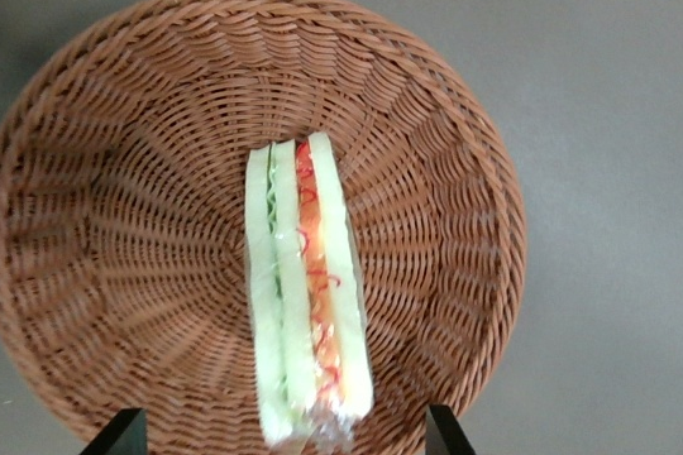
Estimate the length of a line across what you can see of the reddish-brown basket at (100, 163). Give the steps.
True size ≈ 28.9 cm
Edge pixels: (14, 105), (491, 373)
Size in the image = √((491 − 14)² + (373 − 105)²) = 547 px
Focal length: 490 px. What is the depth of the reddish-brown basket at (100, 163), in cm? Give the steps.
Distance from the camera = focal length × true size / size in the image = 490 × 28.9 / 547 = 25.9 cm
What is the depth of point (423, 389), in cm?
30.4
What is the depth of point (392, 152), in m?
0.293
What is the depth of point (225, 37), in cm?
25.3
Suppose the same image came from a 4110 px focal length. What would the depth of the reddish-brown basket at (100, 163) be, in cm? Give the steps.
Distance from the camera = focal length × true size / size in the image = 4110 × 28.9 / 547 = 217.1 cm
